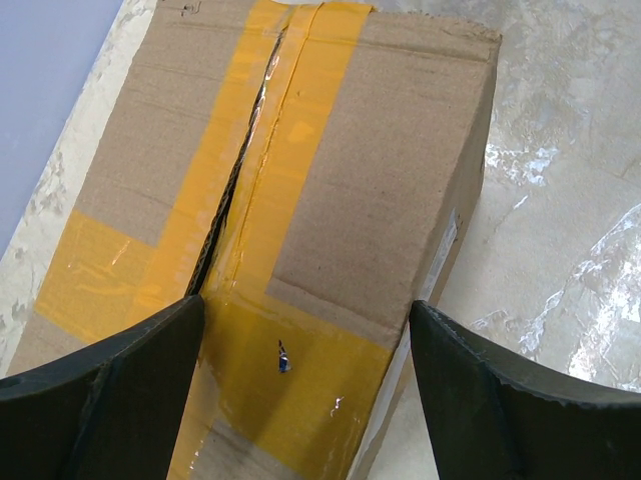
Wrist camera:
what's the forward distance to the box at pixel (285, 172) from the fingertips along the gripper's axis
approx. 1.2 inches
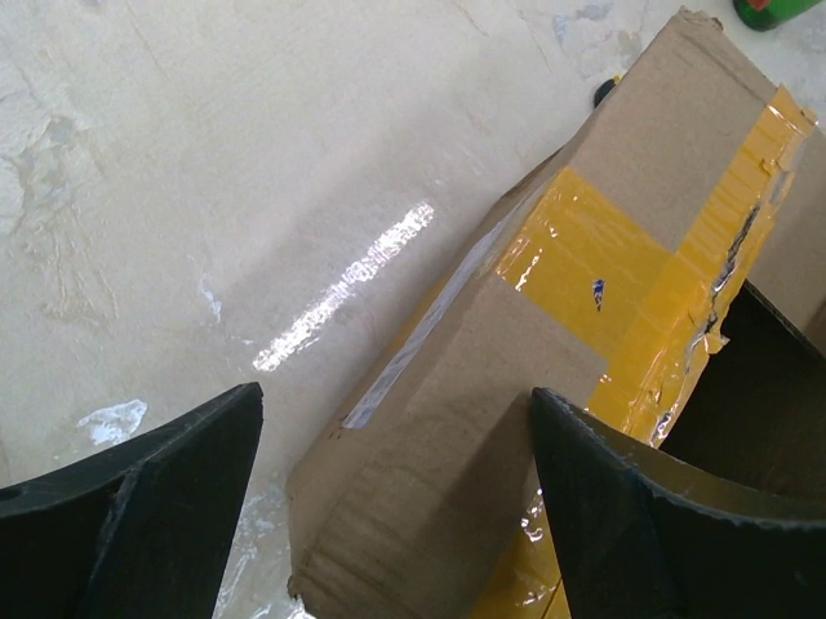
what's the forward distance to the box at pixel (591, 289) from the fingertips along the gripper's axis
approx. 1.3 inches
